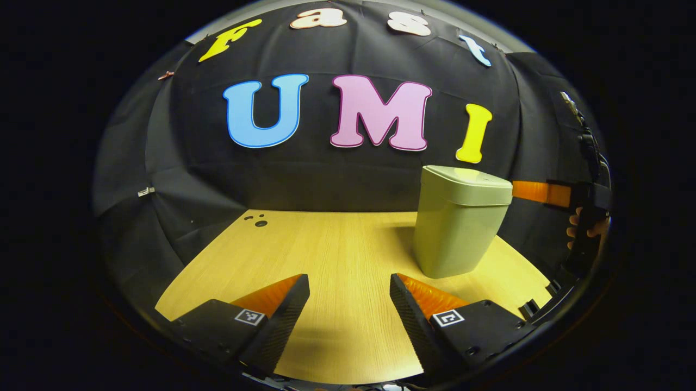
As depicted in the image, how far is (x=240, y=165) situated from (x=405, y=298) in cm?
70.1

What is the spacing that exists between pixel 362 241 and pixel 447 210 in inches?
12.78

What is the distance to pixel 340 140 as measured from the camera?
56.9 centimetres

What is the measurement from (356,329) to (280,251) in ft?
1.121

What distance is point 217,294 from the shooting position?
26.8 cm

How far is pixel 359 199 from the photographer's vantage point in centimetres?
69.9

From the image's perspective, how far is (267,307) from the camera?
8.5cm

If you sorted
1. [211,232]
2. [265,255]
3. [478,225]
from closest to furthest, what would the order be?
[478,225] → [265,255] → [211,232]

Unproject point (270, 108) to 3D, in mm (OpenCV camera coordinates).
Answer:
(-272, -359, 483)

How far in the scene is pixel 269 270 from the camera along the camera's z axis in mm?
394

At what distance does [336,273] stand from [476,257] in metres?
0.372

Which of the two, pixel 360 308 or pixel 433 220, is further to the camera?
pixel 433 220

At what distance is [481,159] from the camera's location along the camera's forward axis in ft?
1.928

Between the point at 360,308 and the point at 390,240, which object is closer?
the point at 360,308

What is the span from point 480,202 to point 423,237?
0.207 m

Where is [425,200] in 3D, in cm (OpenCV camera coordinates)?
(19.7, 0.1, 41.7)

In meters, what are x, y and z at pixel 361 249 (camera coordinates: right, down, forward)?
(0.039, 0.174, 0.516)

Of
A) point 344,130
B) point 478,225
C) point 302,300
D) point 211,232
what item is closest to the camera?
point 302,300

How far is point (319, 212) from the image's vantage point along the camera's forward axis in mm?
758

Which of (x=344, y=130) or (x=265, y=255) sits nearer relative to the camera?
(x=265, y=255)

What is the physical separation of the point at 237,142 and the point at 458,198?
0.694 meters

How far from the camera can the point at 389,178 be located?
649 mm

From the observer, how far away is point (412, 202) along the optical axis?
70.5 centimetres
